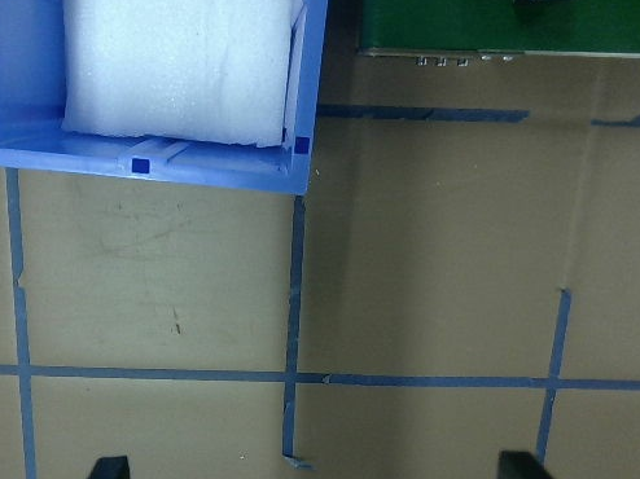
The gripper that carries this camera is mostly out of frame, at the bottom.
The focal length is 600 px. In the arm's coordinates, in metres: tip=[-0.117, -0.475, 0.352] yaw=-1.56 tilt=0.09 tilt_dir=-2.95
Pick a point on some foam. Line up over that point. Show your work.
Foam: pixel (176, 25)
Spot straight below the gripper: (272, 237)
Offset right in the picture ≈ -0.068 m
Offset up in the picture ≈ 0.167 m
Picture right, in the arm's axes = (cos(yaw), sin(yaw)) = (cos(-1.56), sin(-1.56)) = (0.011, -1.000)
Picture up, in the arm's axes = (-sin(yaw), cos(yaw)) = (1.000, 0.011)
Move = offset right × picture right + offset up × picture up = -0.068 × (0.011, -1.000) + 0.167 × (1.000, 0.011) = (0.166, 0.070) m
Goal = tip + move = (-0.117, -0.475) + (0.166, 0.070) = (0.049, -0.405) m
Distance to move = √(0.166² + 0.070²) = 0.180 m
Already lined up (within 0.02 m)? 0.180 ≥ 0.02, so no
